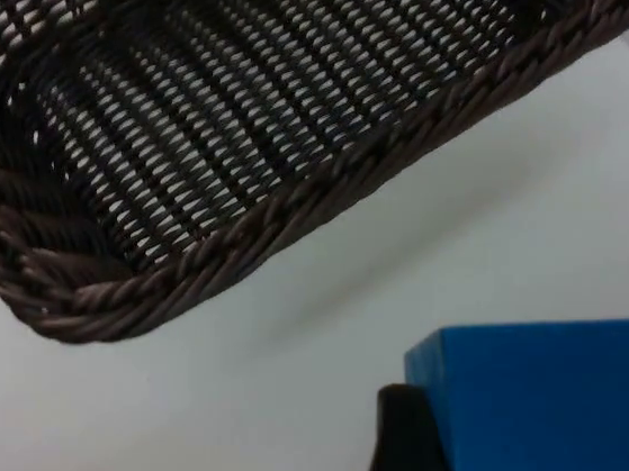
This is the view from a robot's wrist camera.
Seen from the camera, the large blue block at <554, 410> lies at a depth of 0.09 meters.
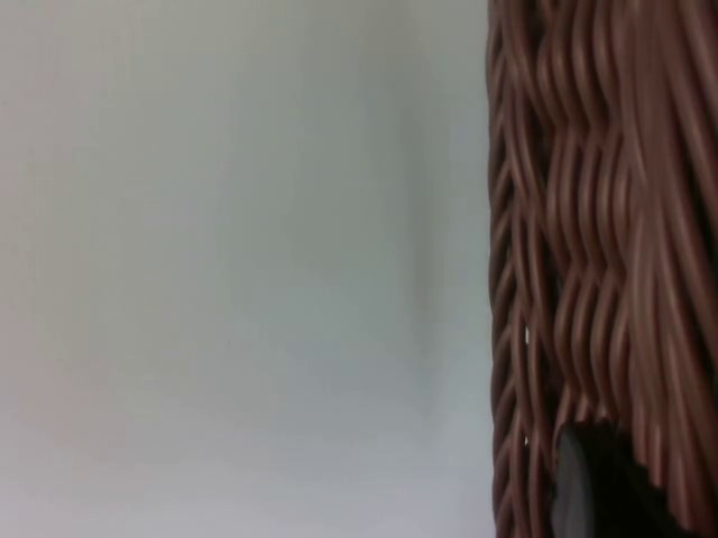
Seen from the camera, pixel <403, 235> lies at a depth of 0.37 meters.
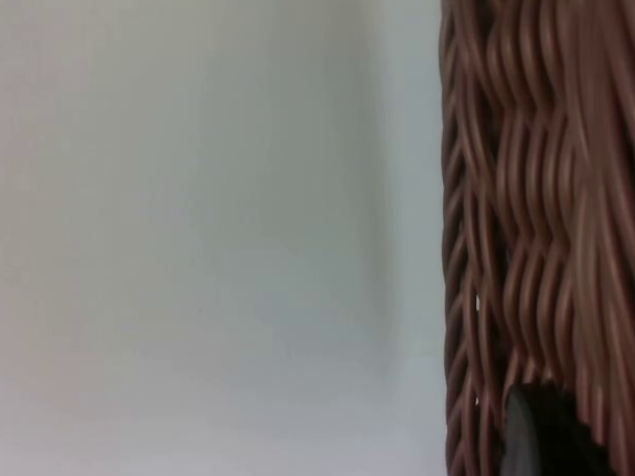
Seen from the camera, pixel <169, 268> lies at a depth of 0.31 meters.
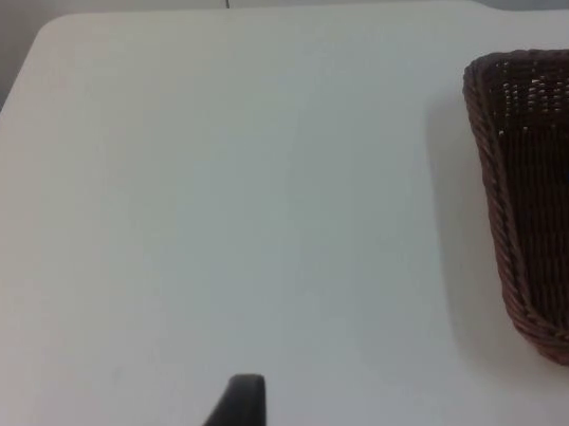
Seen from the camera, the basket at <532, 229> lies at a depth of 0.50 meters.
